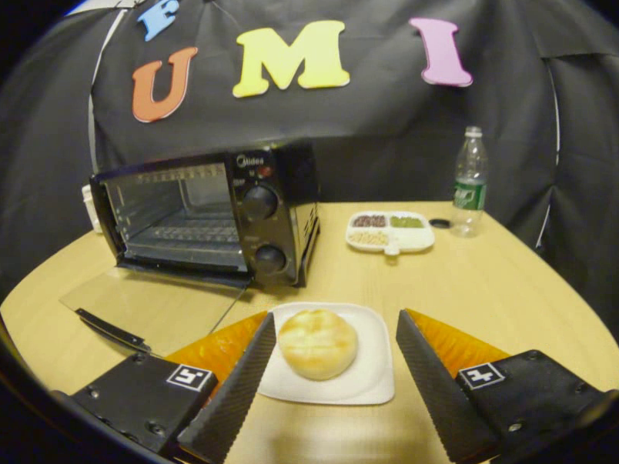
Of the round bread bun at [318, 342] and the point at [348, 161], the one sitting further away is the point at [348, 161].
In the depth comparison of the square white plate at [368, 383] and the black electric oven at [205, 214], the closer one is the square white plate.
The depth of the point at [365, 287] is 335 mm.
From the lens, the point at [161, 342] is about 246 mm away.
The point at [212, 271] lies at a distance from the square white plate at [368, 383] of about 270 mm.
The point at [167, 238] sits 423 mm from the camera.
